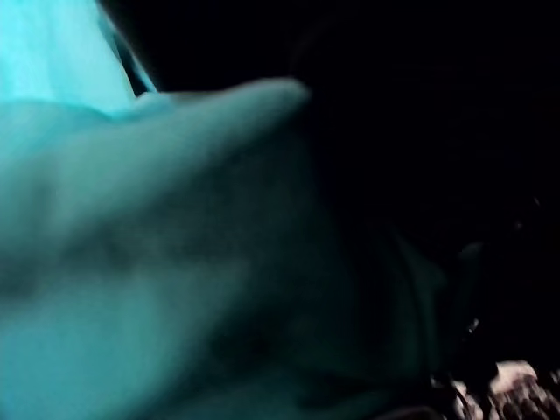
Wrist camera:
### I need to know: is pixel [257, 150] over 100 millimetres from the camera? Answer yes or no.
no

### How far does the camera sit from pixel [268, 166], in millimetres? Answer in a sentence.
It's roughly 69 millimetres from the lens.

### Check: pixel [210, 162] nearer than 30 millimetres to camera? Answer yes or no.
no

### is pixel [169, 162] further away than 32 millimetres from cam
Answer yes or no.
yes

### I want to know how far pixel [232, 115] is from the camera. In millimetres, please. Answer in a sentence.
The camera is 66 millimetres from pixel [232, 115].

